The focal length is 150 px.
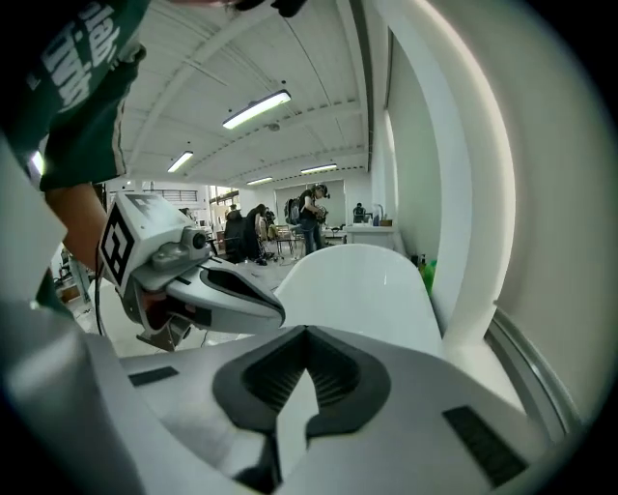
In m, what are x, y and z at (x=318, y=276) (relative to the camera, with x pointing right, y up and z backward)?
(0.063, -0.157, -0.945)

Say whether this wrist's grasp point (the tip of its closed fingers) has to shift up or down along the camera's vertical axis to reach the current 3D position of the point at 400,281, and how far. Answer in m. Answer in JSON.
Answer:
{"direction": "down", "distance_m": 0.108}

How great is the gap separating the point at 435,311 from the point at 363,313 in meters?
0.527

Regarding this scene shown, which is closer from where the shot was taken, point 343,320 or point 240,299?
point 240,299

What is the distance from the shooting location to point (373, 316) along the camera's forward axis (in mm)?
868

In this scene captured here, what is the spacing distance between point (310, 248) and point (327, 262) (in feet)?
4.272

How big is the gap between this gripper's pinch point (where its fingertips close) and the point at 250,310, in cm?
4.6

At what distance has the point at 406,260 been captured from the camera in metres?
0.760

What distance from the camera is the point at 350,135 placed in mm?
2729

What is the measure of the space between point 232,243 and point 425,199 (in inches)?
98.73

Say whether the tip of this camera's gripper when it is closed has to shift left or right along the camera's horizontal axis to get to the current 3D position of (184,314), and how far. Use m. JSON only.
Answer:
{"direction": "left", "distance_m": 0.104}

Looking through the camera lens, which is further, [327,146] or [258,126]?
[327,146]

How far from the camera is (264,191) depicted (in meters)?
4.801

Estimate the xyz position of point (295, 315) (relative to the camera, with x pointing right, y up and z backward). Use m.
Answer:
(-0.066, -0.332, -0.739)

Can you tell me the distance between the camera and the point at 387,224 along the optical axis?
1.221 meters

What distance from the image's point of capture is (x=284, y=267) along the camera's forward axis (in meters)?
2.793

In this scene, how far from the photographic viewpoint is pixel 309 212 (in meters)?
2.114

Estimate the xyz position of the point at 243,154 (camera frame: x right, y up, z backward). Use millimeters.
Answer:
(-1625, 2484, -3108)

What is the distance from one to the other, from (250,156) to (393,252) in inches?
159.30

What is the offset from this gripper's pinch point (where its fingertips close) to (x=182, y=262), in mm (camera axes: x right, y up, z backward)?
(-120, 43, -14)

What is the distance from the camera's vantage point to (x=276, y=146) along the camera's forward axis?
3009 millimetres

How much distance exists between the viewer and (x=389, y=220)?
1.201 m

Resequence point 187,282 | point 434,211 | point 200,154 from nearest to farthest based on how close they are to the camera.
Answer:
point 187,282 → point 434,211 → point 200,154

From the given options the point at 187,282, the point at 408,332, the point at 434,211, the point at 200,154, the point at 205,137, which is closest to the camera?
the point at 187,282

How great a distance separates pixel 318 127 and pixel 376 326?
3.362 metres

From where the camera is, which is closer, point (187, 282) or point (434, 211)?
point (187, 282)

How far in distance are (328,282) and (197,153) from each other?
4.148 meters
